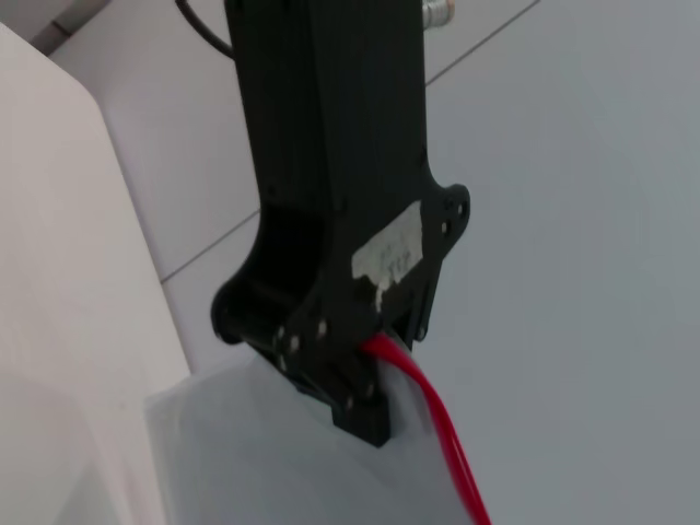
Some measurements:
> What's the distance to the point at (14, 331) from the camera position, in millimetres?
About 422 mm
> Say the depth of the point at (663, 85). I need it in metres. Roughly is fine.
About 0.47 m
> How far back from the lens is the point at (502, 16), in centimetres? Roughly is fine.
About 55 cm
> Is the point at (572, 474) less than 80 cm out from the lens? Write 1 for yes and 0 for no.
1
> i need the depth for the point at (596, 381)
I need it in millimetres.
About 429 mm
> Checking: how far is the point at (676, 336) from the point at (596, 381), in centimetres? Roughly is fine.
About 6 cm
